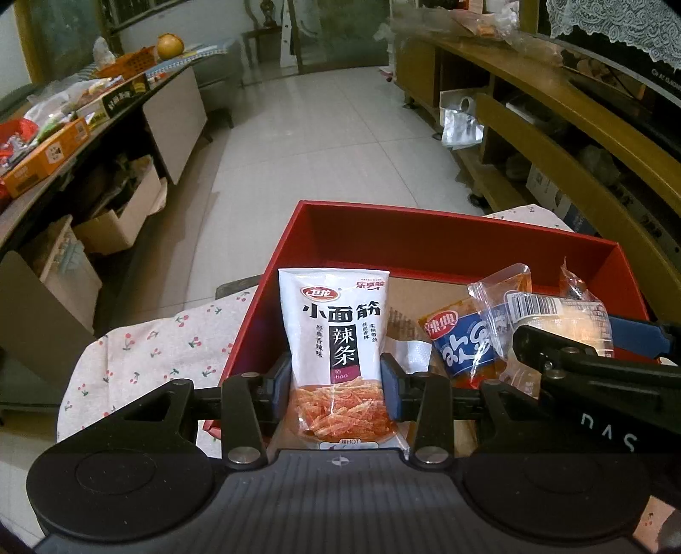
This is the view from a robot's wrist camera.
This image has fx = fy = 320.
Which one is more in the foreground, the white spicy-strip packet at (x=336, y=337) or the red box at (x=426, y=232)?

The white spicy-strip packet.

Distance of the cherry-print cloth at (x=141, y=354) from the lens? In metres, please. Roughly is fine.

About 0.24 metres.

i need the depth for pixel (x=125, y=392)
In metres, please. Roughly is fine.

About 0.22 metres.

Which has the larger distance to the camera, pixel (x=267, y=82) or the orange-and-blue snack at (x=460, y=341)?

Pixel (x=267, y=82).

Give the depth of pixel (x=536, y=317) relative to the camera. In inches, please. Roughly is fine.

About 6 inches.

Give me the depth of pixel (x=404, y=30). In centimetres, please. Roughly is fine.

About 91 centimetres.

